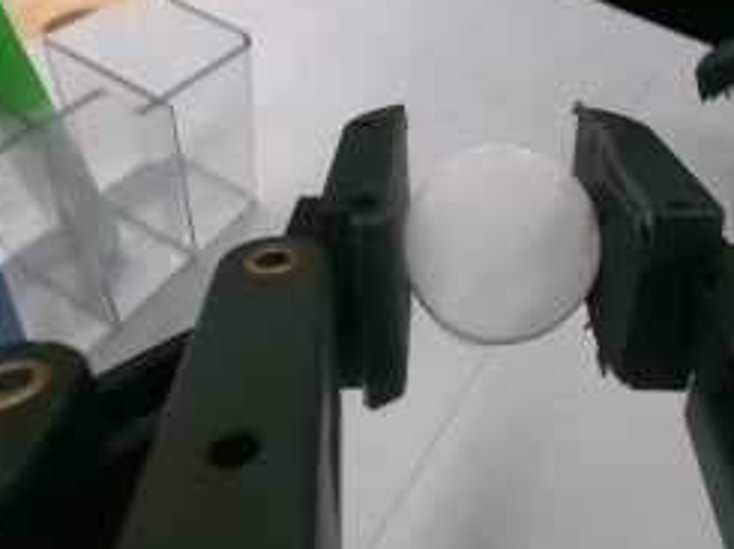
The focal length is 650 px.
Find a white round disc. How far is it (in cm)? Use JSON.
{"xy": [501, 217], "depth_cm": 10.1}
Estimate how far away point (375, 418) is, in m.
0.238
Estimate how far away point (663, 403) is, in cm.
26.3
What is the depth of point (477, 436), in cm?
24.0
